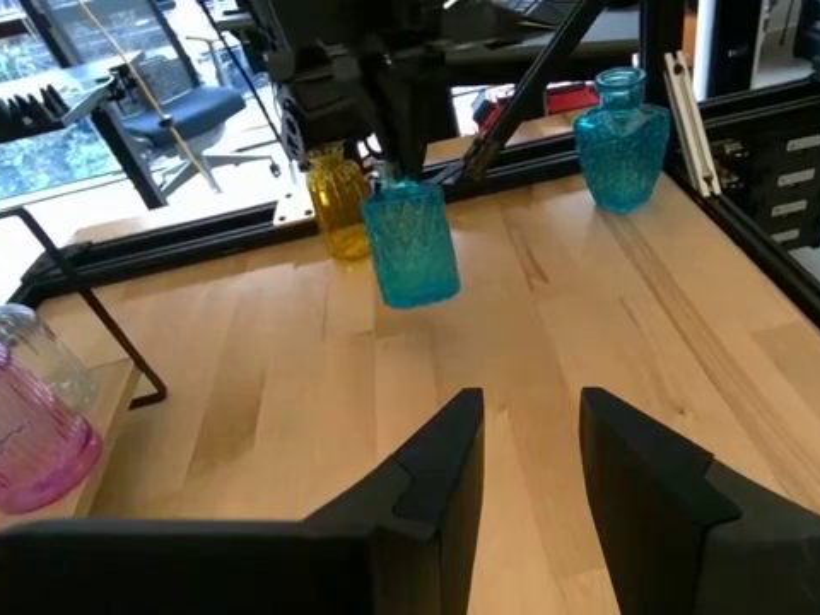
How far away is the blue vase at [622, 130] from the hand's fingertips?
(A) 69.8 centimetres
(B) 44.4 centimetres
B
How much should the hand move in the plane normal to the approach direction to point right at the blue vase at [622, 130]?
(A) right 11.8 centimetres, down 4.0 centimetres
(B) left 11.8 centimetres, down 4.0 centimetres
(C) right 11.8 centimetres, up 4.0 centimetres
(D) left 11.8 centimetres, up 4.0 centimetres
C
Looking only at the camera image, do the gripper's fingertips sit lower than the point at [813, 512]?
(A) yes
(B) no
B
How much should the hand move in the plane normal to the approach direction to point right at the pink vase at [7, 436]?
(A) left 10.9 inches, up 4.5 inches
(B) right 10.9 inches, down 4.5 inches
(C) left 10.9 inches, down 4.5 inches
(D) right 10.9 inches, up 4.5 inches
C
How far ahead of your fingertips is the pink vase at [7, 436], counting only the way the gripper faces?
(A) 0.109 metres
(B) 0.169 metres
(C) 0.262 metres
B
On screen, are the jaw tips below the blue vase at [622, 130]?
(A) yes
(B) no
A
